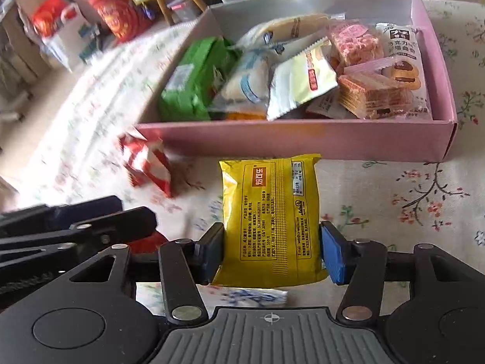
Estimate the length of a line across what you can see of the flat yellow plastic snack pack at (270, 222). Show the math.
Actual size ≈ 4.5 cm
Endpoints: (223, 225), (320, 219)
Size in the image = √((320 - 223)² + (225 - 219)²) = 97 px
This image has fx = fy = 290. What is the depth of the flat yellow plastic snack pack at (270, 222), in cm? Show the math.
Distance from the camera = focal length × actual size / size in the image = 290 × 4.5 / 97 = 13.5 cm
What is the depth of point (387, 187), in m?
0.188
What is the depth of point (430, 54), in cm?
20.9
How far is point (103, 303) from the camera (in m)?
0.053
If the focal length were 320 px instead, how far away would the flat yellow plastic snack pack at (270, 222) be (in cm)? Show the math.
Distance from the camera = focal length × actual size / size in the image = 320 × 4.5 / 97 = 14.8 cm
